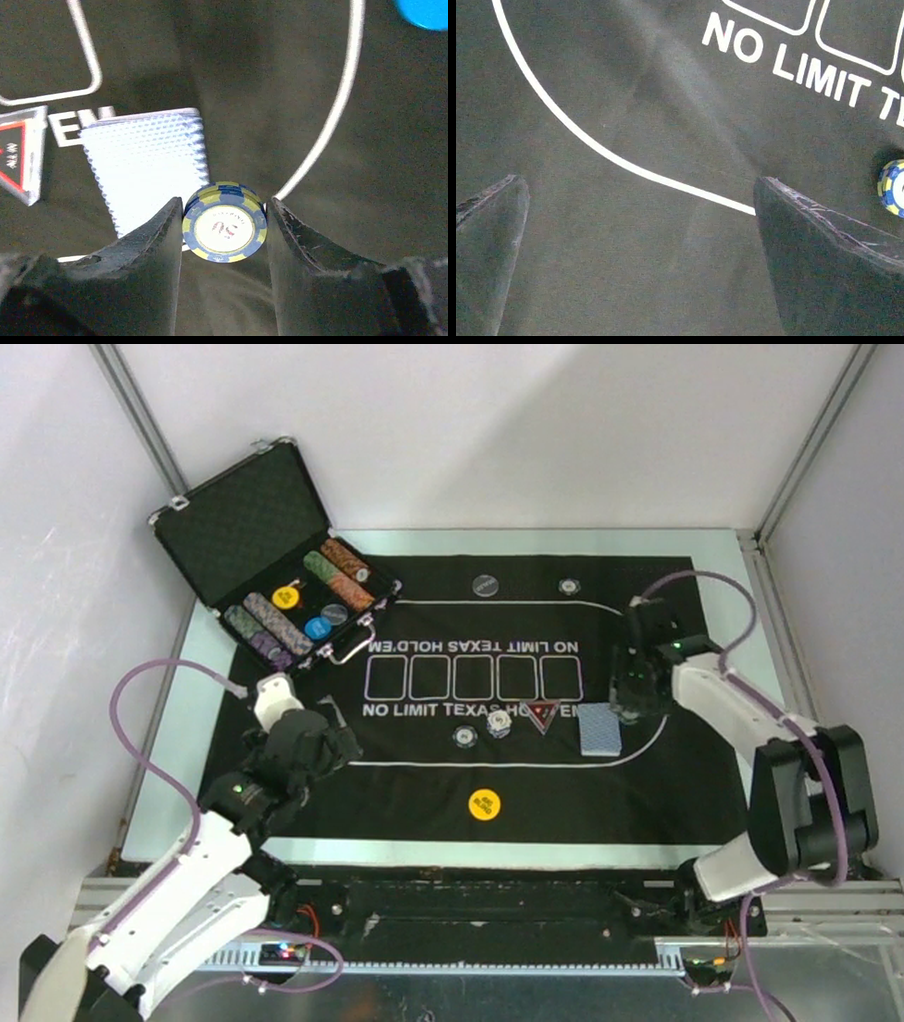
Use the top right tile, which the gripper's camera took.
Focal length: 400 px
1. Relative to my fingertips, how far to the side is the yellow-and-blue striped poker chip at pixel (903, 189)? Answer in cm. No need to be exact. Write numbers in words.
Right nineteen centimetres
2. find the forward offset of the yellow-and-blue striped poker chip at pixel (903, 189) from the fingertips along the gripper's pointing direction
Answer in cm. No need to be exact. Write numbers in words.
Seven centimetres
